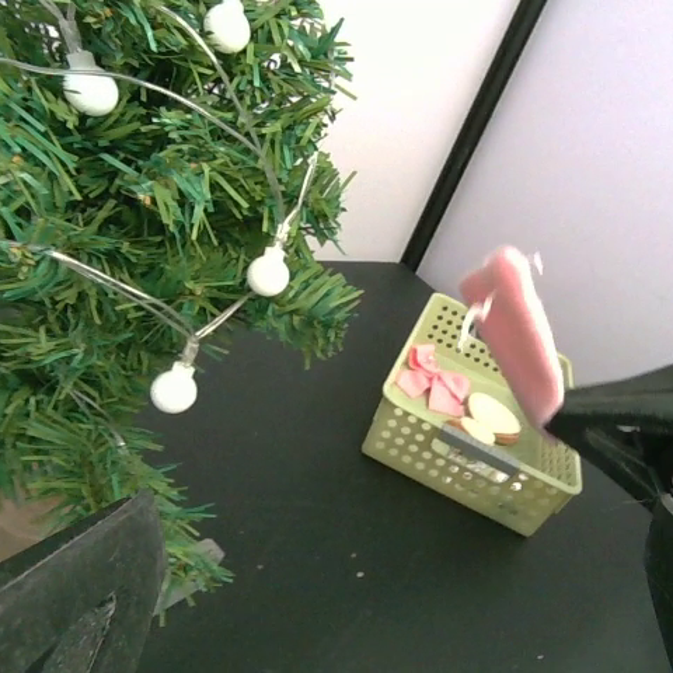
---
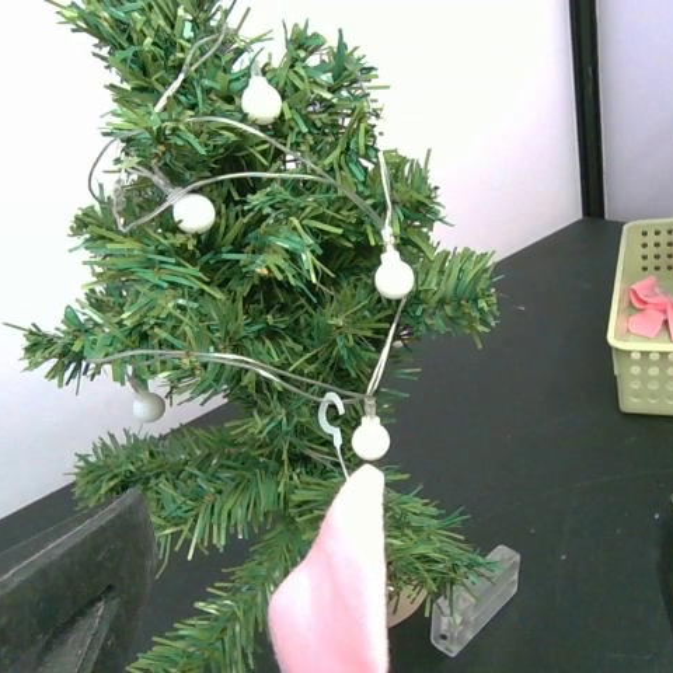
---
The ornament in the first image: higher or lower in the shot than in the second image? lower
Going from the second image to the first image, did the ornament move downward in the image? yes
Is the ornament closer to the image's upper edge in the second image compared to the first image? yes
